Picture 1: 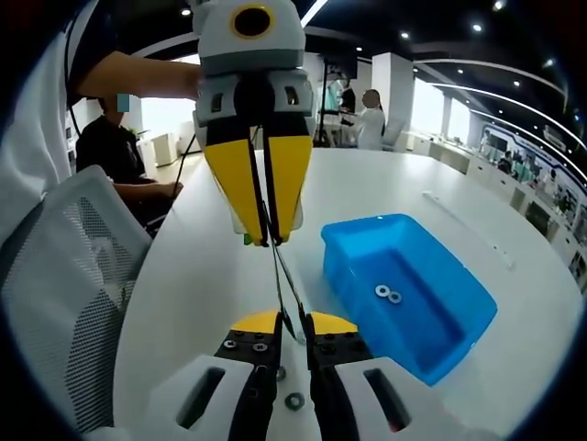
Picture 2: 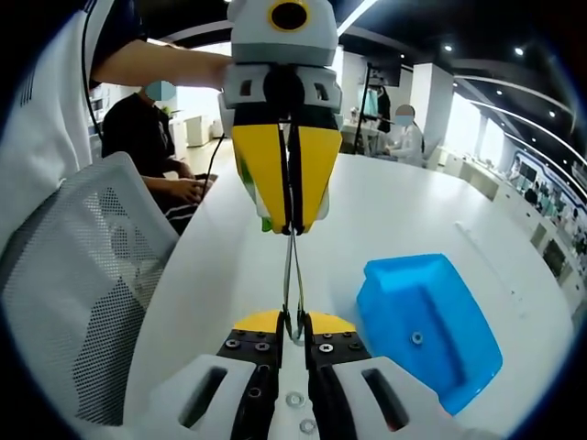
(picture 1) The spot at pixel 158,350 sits 113 millimeters from the camera.
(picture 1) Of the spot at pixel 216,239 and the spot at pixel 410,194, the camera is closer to the spot at pixel 216,239.
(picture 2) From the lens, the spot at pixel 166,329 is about 141 millimeters away.
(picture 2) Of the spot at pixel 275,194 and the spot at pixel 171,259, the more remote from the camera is the spot at pixel 171,259.
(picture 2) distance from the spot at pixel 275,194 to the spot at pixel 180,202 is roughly 707 millimeters
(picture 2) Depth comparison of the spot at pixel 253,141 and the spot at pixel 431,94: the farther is the spot at pixel 431,94.
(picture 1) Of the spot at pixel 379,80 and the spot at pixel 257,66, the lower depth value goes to the spot at pixel 257,66.
